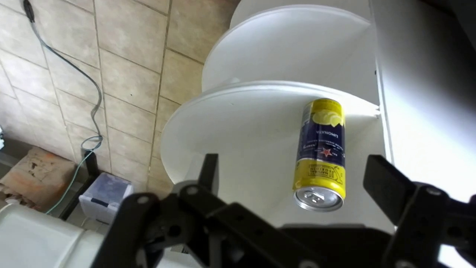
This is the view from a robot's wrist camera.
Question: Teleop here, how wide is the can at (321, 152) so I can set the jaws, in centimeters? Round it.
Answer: Around 5 cm across.

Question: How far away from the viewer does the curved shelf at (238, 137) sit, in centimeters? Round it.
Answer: Looks like 49 cm.

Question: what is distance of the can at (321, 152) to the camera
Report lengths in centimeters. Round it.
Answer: About 31 cm from the camera.

